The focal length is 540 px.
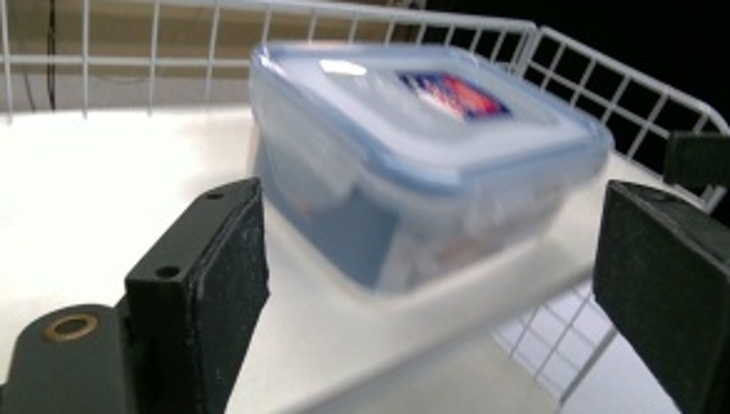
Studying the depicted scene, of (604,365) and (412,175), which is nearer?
(412,175)

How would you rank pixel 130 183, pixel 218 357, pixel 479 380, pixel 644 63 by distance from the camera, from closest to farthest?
pixel 218 357
pixel 130 183
pixel 479 380
pixel 644 63

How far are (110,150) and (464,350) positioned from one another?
310mm

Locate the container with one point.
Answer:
[412, 155]

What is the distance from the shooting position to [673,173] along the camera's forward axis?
238 millimetres

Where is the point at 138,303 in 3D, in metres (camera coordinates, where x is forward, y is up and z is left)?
(0.071, -0.013, 0.030)

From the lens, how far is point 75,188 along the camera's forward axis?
0.651ft

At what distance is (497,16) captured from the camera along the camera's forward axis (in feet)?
4.573

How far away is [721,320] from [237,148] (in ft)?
0.656

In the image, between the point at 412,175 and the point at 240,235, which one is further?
the point at 412,175

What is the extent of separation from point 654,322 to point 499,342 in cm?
40.1

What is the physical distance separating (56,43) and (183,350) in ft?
5.023

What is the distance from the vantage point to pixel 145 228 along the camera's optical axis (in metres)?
0.190

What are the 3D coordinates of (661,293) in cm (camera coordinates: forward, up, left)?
(8.6, -1.4, -4.8)

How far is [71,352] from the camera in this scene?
2.50 inches

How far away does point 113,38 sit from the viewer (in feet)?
4.723

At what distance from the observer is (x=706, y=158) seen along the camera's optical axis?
9.09 inches

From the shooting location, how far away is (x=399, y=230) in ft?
0.500
